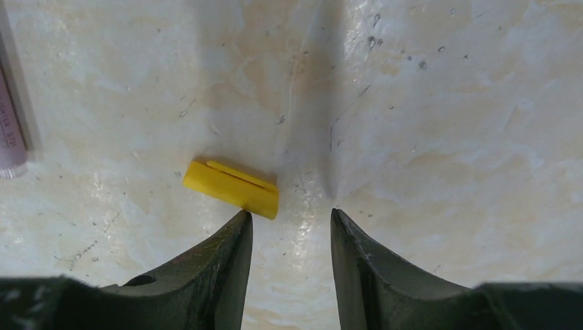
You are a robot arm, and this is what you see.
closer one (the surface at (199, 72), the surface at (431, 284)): The surface at (431, 284).
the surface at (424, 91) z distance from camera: 12.1 cm.
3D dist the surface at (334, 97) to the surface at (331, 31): 2.4 cm.
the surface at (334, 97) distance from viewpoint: 12.2 cm.
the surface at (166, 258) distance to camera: 17.5 cm.
